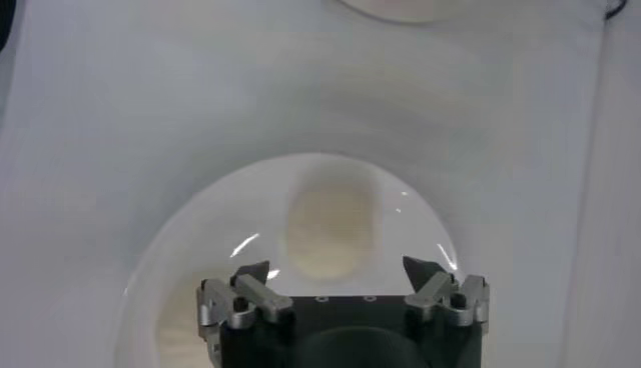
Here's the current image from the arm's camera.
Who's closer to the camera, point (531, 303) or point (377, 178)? point (377, 178)
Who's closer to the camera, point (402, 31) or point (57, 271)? point (57, 271)
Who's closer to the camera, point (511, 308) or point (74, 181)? point (74, 181)
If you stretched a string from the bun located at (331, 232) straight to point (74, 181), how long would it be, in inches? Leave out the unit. 8.3
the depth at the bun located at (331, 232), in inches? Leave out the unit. 12.2
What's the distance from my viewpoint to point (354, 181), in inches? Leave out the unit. 11.7
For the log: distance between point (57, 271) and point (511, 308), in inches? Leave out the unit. 17.9
